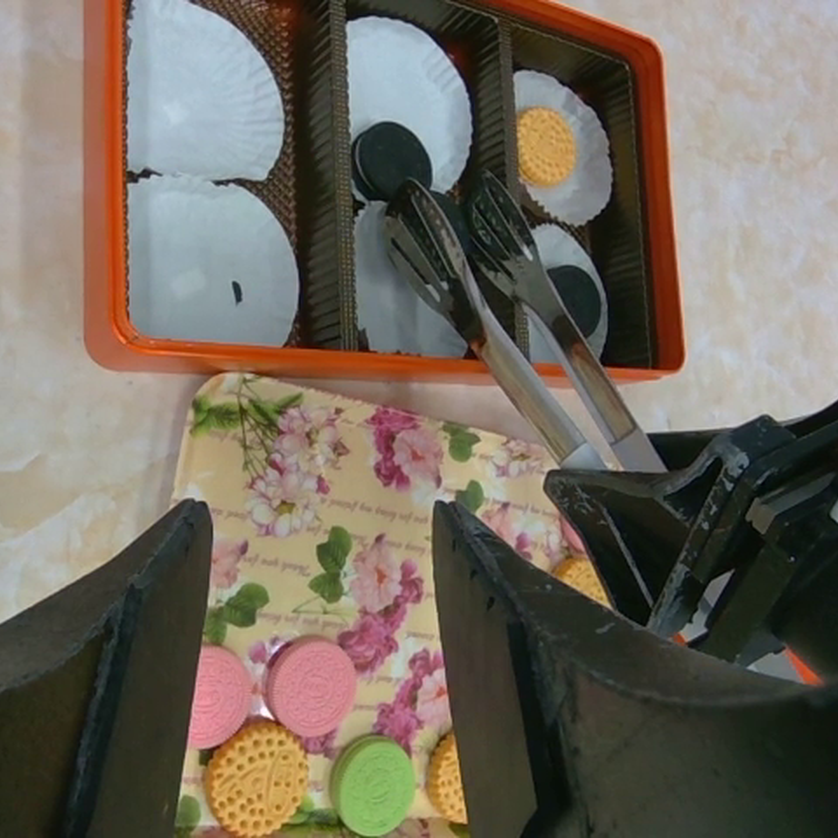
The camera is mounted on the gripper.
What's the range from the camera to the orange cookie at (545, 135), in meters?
It's roughly 0.453 m from the lens.

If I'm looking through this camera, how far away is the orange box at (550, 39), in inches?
Roughly 16.9 in from the viewpoint.

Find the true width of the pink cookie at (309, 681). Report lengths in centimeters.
4.3 cm, roughly.

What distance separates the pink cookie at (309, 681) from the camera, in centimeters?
It's roughly 35.4 cm from the lens.

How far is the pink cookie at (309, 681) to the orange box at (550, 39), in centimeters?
Roughly 37.5 cm.

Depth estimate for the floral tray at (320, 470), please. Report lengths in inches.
The camera is 14.8 in from the floral tray at (320, 470).

